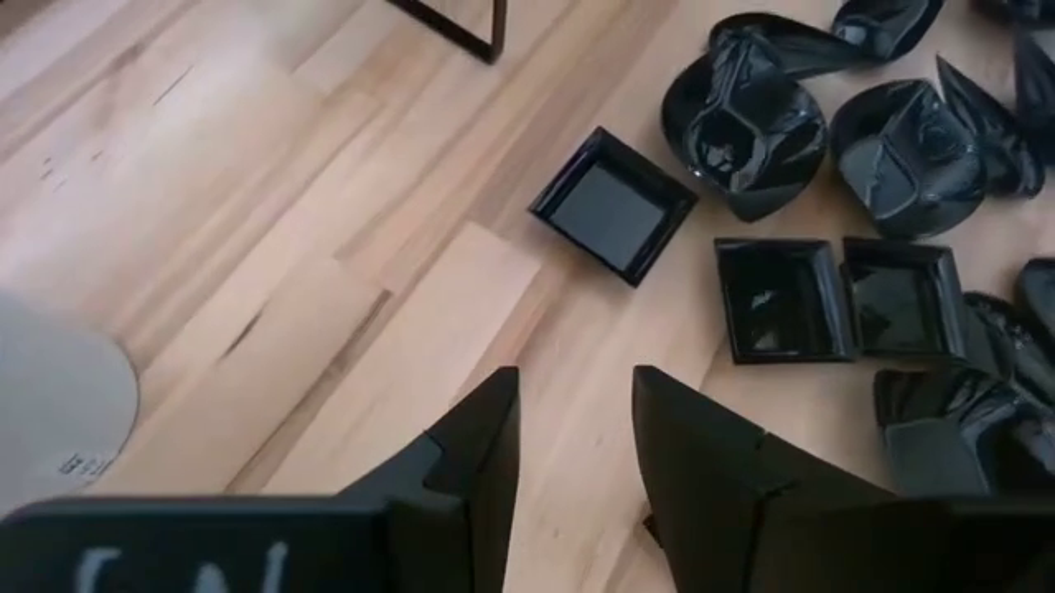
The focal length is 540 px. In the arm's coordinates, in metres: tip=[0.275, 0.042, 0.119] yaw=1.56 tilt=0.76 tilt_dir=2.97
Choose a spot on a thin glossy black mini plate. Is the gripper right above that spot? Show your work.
Thin glossy black mini plate: at (614, 203)
Going straight down, the gripper lands at: (513, 461)
Error right in the picture ≈ 0.047 m
Error up in the picture ≈ 0.122 m
Picture right, in the arm's axes = (cos(yaw), sin(yaw)) = (cos(1.56), sin(1.56)) = (0.011, 1.000)
Picture up, in the arm's axes = (-sin(yaw), cos(yaw)) = (-1.000, 0.011)
Move = error right × picture right + error up × picture up = 0.047 × (0.011, 1.000) + 0.122 × (-1.000, 0.011) = (-0.121, 0.048) m
New position = tip + move = (0.275, 0.042) + (-0.121, 0.048) = (0.154, 0.090) m
Distance to move = √((-0.121)² + 0.048²) = 0.130 m
Lined up (within 0.02 m)? 0.130 ≥ 0.02, so no
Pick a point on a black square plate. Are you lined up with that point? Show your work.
Black square plate: at (782, 294)
Going straight down, the gripper lands at: (513, 461)
Error right in the picture ≈ 0.128 m
Error up in the picture ≈ 0.077 m
Picture right, in the arm's axes = (cos(yaw), sin(yaw)) = (cos(1.56), sin(1.56)) = (0.011, 1.000)
Picture up, in the arm's axes = (-sin(yaw), cos(yaw)) = (-1.000, 0.011)
Move = error right × picture right + error up × picture up = 0.128 × (0.011, 1.000) + 0.077 × (-1.000, 0.011) = (-0.076, 0.129) m
New position = tip + move = (0.275, 0.042) + (-0.076, 0.129) = (0.199, 0.171) m
Distance to move = √((-0.076)² + 0.129²) = 0.150 m
Lined up (within 0.02 m)? 0.150 ≥ 0.02, so no
